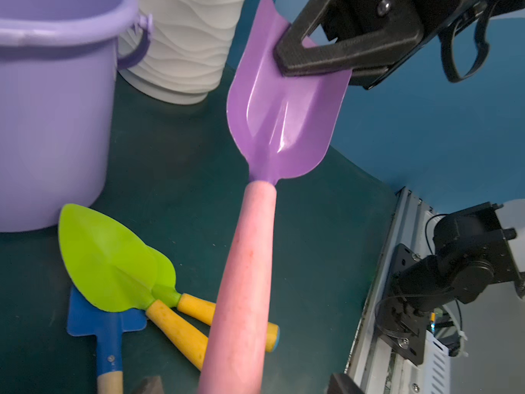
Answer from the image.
Q: A hand reaching in from which edge of the photo is more likely to knock the blue spade located at (99, 322), right or left?
A: left
Q: Should the photographer's focus distance for the blue spade located at (99, 322) be set nearer or farther compared with that for the pink handle located at (243, 302)?
A: farther
Q: If the camera were focused on the pink handle located at (243, 302), would switching to the blue spade located at (99, 322) mean focusing nearer?
A: no
Q: If the aim is to nudge the blue spade located at (99, 322) so it ends up further from the pink handle located at (243, 302), should the gripper contact the blue spade located at (99, 322) on its right or left side from the camera's perspective?
A: right
